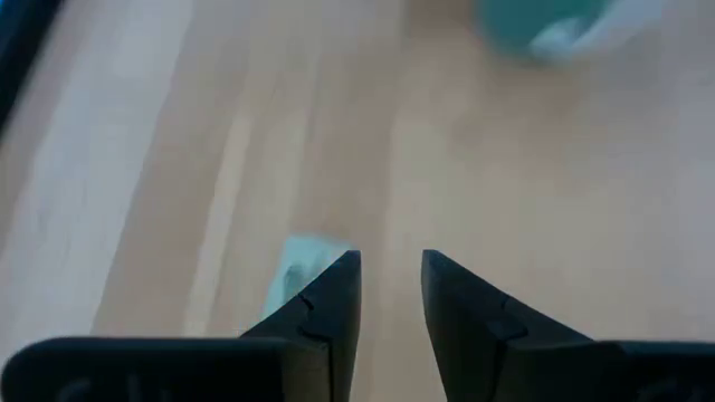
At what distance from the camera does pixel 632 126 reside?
7.50 inches

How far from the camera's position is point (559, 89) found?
0.20 meters

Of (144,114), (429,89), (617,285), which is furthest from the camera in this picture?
(144,114)

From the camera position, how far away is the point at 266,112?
222mm

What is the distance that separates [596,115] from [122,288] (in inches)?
10.84

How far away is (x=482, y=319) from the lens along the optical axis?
68 millimetres

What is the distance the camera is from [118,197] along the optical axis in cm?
21.6

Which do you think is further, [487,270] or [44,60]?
[44,60]

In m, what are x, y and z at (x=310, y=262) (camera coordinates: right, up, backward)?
(-0.026, -0.030, -0.187)

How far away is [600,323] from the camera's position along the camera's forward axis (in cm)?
16.2

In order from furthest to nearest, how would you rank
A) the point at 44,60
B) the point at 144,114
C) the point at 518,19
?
the point at 44,60 > the point at 144,114 > the point at 518,19

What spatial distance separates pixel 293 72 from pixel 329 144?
2.34 inches

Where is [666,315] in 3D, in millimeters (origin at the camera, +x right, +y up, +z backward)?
(136, -49, -159)

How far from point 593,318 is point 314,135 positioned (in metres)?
0.17

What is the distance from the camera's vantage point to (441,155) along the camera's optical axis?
0.651 ft

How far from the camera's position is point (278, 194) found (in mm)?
203

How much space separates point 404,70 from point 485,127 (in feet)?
0.20

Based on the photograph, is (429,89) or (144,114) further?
(144,114)

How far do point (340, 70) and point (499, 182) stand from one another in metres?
0.12

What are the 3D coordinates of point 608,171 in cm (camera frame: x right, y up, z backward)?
(12.7, 1.7, -18.4)

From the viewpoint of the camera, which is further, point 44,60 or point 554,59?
point 44,60

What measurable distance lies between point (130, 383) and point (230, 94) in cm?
22.2

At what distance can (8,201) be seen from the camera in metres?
0.23
